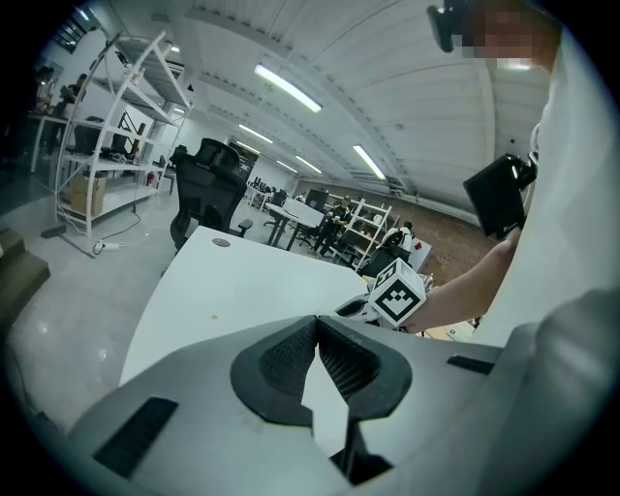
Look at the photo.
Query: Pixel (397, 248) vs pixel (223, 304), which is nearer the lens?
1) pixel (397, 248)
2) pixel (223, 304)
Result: 2
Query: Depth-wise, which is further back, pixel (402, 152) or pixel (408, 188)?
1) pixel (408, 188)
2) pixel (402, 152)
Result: 1
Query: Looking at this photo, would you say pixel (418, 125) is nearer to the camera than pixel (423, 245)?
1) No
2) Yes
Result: 2
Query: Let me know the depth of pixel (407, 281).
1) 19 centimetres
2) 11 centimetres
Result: 1
